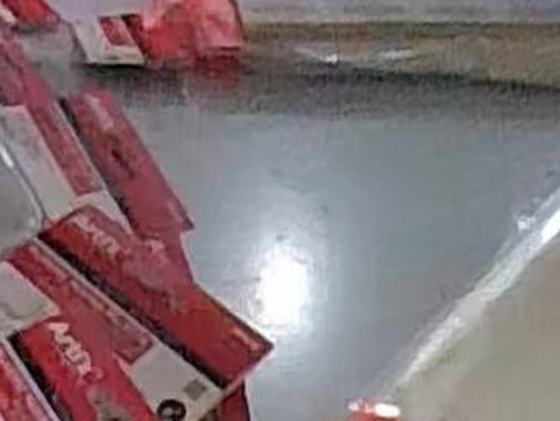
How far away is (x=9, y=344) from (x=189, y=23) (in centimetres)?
35.2

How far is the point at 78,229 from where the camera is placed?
0.481 m

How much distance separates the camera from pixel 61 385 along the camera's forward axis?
0.431m

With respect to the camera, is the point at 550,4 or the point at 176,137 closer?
the point at 176,137

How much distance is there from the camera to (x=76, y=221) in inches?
19.11

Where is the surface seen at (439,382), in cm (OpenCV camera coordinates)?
(6.8, 7.4, 50.4)

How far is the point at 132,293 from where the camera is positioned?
1.538ft

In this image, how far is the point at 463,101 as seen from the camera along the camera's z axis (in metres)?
0.736

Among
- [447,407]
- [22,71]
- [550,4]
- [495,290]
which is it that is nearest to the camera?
[447,407]

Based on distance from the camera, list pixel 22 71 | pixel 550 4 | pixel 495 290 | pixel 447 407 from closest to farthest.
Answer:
1. pixel 447 407
2. pixel 495 290
3. pixel 22 71
4. pixel 550 4

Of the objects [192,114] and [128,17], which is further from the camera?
[128,17]

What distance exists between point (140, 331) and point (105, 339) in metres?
0.014

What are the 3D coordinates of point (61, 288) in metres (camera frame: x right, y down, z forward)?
(-0.083, 0.030, 0.462)

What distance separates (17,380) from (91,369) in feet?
0.084

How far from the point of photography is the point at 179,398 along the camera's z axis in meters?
0.443

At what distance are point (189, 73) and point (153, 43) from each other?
0.032 metres

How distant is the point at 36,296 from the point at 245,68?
30.2cm

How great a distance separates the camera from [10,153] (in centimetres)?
58.2

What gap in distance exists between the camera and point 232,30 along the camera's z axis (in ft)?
2.369

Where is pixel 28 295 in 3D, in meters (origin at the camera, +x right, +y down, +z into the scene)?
(-0.095, 0.032, 0.460)

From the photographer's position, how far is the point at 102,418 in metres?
0.428

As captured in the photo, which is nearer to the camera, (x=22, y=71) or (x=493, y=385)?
(x=493, y=385)
